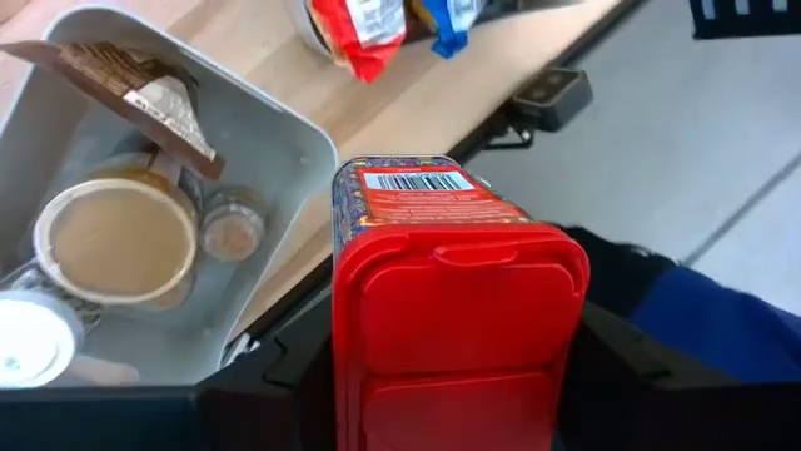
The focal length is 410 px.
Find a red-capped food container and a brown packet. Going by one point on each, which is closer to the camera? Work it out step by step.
Red-capped food container: at (463, 277), depth ≈ 6.8 cm
Brown packet: at (143, 88), depth ≈ 17.7 cm
Compare the depths: 6.8 < 17.7
Closer: red-capped food container
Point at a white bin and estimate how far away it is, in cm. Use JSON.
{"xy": [63, 132], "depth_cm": 23.8}
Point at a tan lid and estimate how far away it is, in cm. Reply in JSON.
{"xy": [115, 233], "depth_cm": 17.5}
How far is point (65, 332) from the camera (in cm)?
18.1
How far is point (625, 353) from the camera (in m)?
0.07
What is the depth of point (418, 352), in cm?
7.1
